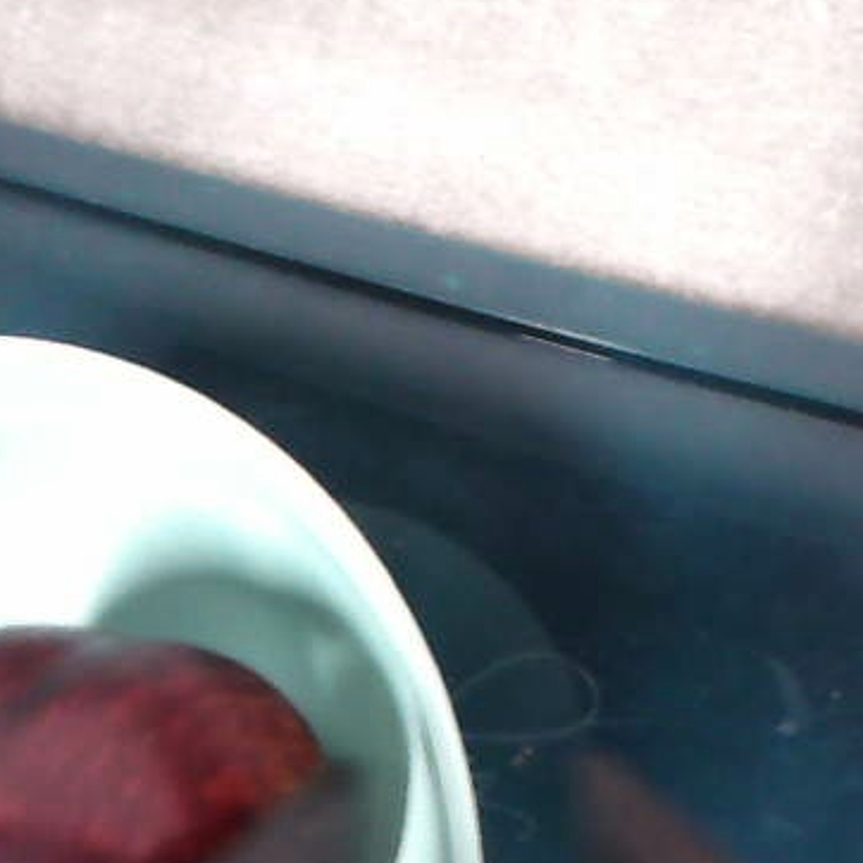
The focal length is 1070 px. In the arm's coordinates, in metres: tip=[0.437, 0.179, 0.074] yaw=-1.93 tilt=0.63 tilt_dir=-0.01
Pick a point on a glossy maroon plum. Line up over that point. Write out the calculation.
Glossy maroon plum: pixel (20, 849)
Spot straight below the gripper: (473, 791)
Error right in the image ~ -0.038 m
Error up in the image ~ -0.006 m
Image right, in the arm's axes = (cos(yaw), sin(yaw)) = (cos(-1.93), sin(-1.93)) = (-0.352, -0.936)
Image up, in the arm's axes = (-sin(yaw), cos(yaw)) = (0.936, -0.352)
Move = error right * image right + error up * image up = -0.038 * (-0.352, -0.936) + (-0.006) * (0.936, -0.352) = (0.008, 0.038) m
Goal = tip + move = (0.437, 0.179) + (0.008, 0.038) = (0.445, 0.217) m
Distance to move = sqrt(0.008**2 + 0.038**2) = 0.039 m
Already lined up (within 0.02 m)? 0.039 >= 0.02, so no
